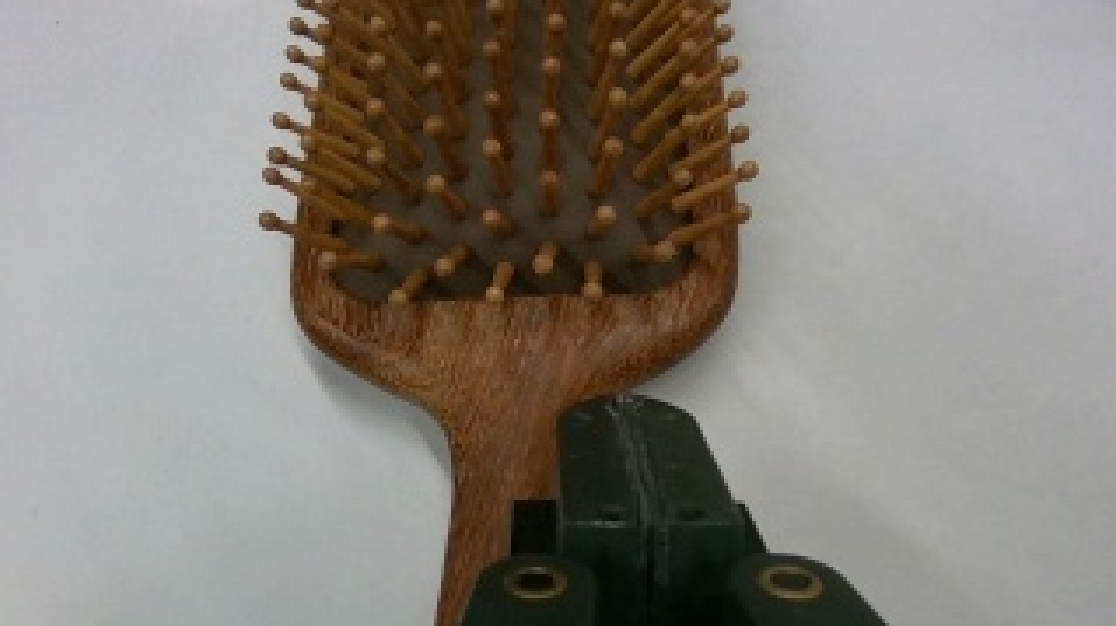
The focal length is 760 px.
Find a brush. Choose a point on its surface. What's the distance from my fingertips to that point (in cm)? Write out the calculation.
Where the fingertips would meet: pixel (615, 456), depth ~ 11.2 cm
Brush: pixel (509, 173), depth ~ 13.1 cm
Forward = object depth - fingertip depth = 13.1 - 11.2 = 1.9 cm
Right of the fingertips ~ -1.7 cm
Down from the fingertips ~ -4.8 cm
Distance = sqrt(forward**2 + right**2 + down**2) = sqrt(1.9**2 + (-1.7)**2 + (-4.8)**2) = 5.4 cm
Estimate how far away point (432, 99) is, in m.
0.144
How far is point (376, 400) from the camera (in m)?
0.145
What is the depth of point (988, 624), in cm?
12.3
